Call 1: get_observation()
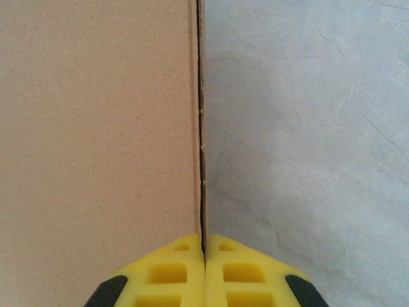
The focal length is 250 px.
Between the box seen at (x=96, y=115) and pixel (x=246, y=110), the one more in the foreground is the box seen at (x=96, y=115).
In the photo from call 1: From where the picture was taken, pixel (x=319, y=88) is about 189mm away.
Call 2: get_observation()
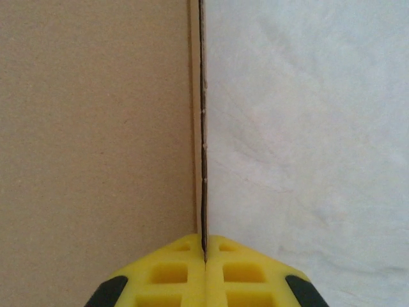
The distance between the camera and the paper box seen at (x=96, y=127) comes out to 145mm.
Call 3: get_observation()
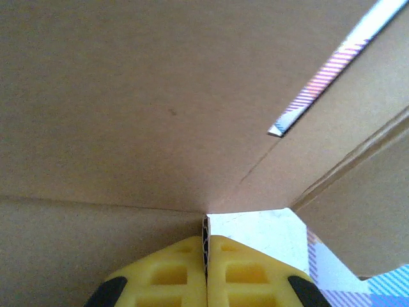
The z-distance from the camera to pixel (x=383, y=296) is 427mm.
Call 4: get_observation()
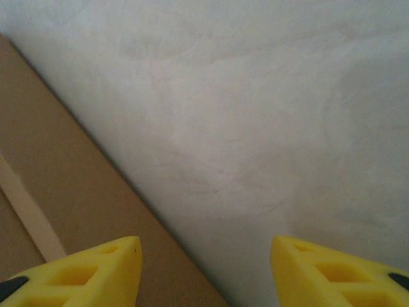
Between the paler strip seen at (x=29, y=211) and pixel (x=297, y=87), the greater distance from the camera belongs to the paler strip seen at (x=29, y=211).
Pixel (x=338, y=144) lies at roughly 84mm from the camera.
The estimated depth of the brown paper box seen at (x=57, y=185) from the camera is 117mm.
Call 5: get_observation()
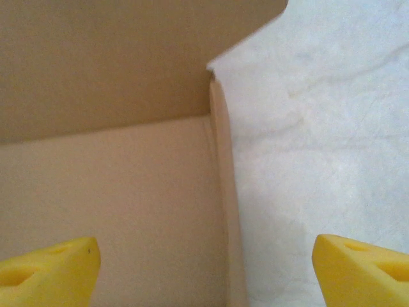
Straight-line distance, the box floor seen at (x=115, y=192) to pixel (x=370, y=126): 198mm.
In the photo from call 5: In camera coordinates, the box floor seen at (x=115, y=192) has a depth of 204mm.
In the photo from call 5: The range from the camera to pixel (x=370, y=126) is 177mm.
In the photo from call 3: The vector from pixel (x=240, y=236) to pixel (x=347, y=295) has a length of 300mm.
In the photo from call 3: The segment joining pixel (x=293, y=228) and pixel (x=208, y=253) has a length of 418mm.
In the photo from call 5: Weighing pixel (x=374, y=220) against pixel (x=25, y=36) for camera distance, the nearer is pixel (x=25, y=36).
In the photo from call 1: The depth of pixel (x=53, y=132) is 149mm.
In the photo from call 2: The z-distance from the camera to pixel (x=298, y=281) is 61mm.
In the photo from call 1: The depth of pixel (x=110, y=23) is 141mm.
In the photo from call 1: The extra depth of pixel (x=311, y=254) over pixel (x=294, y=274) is 104mm.
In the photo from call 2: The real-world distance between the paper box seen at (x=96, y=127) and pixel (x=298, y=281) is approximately 128mm.
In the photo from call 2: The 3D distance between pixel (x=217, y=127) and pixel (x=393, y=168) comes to 126mm.
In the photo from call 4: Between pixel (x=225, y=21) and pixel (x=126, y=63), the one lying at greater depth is pixel (x=126, y=63).
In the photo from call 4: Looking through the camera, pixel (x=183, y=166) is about 124mm away.
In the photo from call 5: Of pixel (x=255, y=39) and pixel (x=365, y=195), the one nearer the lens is pixel (x=365, y=195).
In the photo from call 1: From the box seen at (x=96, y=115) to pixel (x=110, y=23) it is 53mm.
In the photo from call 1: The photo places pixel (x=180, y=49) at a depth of 141mm.
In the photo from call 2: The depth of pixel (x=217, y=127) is 154mm.
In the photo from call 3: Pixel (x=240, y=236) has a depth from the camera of 324mm.
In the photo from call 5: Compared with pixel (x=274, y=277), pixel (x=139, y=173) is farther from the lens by 35mm.
